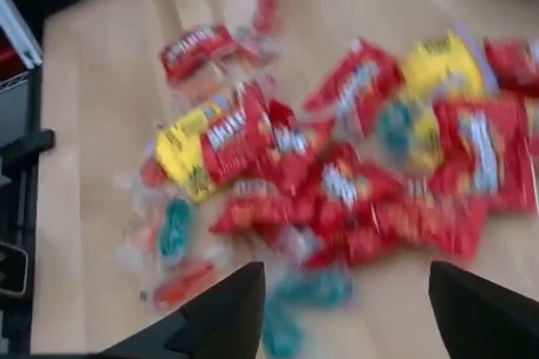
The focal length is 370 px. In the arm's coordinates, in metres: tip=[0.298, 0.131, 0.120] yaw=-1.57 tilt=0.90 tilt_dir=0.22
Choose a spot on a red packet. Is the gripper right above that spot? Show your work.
Red packet: at (359, 87)
Spot straight below the gripper: (390, 343)
Error right in the picture ≈ -0.005 m
Error up in the picture ≈ 0.201 m
Picture right, in the arm's axes = (cos(yaw), sin(yaw)) = (cos(-1.57), sin(-1.57)) = (0.001, -1.000)
Picture up, in the arm's axes = (-sin(yaw), cos(yaw)) = (1.000, 0.001)
Move = error right × picture right + error up × picture up = -0.005 × (0.001, -1.000) + 0.201 × (1.000, 0.001) = (0.201, 0.005) m
Target = tip + move = (0.298, 0.131) + (0.201, 0.005) = (0.499, 0.136) m
Length of the move = √(0.201² + 0.005²) = 0.201 m
Lined up (within 0.02 m)? 0.201 ≥ 0.02, so no
